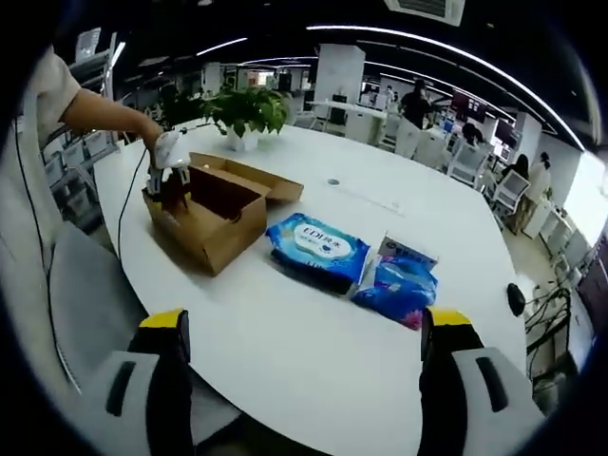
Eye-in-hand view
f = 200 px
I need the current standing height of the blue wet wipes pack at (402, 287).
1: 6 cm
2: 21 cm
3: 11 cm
1
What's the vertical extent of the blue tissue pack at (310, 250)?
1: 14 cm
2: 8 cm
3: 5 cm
3
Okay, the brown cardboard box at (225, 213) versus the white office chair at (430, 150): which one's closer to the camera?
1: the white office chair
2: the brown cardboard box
2
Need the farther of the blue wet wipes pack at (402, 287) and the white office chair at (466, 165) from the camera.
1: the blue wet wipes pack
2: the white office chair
2
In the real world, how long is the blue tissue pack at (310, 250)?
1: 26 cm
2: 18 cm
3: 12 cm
2
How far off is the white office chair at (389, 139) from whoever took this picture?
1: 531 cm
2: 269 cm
2
